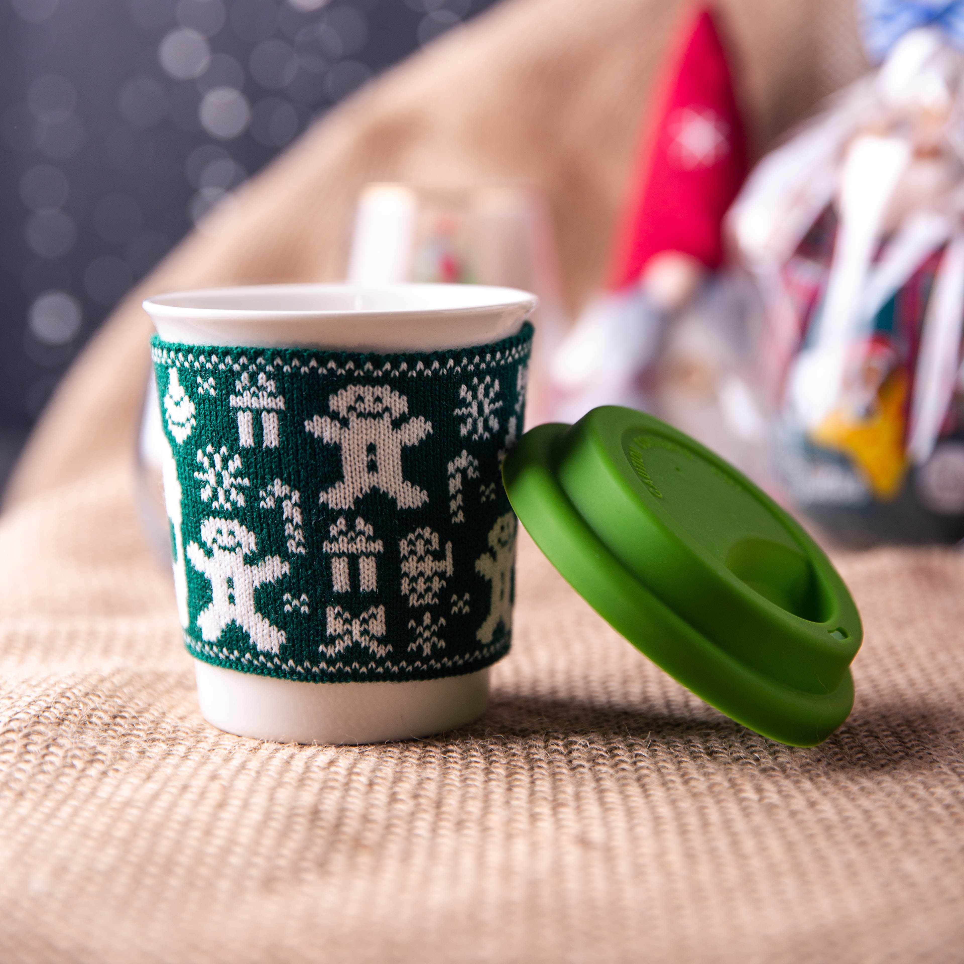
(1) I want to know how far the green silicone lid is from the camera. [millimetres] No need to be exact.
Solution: Approximately 353 millimetres
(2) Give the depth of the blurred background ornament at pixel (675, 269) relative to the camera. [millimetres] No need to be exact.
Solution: Approximately 632 millimetres
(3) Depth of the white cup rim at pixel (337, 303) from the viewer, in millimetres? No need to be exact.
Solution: Approximately 425 millimetres
